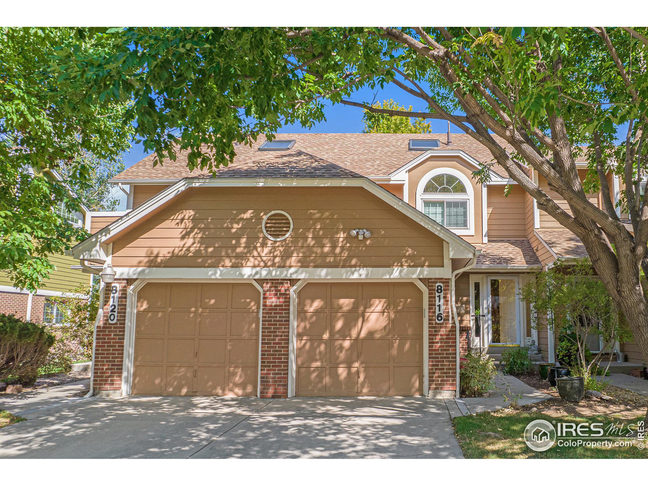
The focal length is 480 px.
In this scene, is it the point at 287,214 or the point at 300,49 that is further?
the point at 287,214

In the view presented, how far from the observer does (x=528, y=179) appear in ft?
24.8

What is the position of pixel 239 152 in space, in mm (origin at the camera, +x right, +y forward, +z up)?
(-2745, 15547, 2950)

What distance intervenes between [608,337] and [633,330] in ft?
11.1

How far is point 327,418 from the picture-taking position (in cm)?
798

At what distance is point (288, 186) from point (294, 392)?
431cm

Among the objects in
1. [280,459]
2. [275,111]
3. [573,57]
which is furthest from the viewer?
[573,57]

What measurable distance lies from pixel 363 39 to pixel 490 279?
9118 millimetres

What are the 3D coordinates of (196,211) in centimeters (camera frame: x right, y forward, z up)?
(-275, 1032, 67)

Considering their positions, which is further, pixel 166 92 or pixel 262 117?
pixel 262 117

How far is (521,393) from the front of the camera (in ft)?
32.1

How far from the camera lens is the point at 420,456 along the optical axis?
600 cm

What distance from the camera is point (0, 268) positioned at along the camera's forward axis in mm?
8336

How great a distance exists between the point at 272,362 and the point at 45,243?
5.47 m

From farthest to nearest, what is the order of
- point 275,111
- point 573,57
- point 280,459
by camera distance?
point 573,57 → point 275,111 → point 280,459

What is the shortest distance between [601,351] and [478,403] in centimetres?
271

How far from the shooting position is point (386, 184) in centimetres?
1480

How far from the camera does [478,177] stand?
13.9m

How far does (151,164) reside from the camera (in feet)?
50.6

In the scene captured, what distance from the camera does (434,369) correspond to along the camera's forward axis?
978 centimetres

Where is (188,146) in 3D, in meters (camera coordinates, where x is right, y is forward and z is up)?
(-1.94, 6.86, 1.38)

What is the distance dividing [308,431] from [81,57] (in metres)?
6.03

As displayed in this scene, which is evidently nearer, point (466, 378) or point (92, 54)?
point (92, 54)
